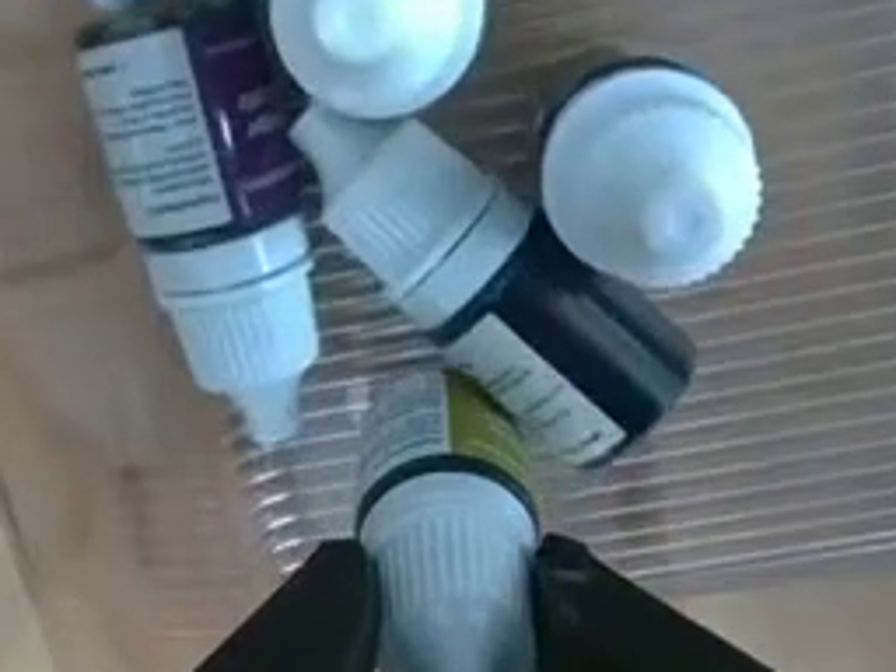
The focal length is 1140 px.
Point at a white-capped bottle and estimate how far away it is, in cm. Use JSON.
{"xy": [649, 138], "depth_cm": 10.0}
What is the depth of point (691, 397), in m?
0.141
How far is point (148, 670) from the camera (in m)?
0.162
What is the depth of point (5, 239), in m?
0.142
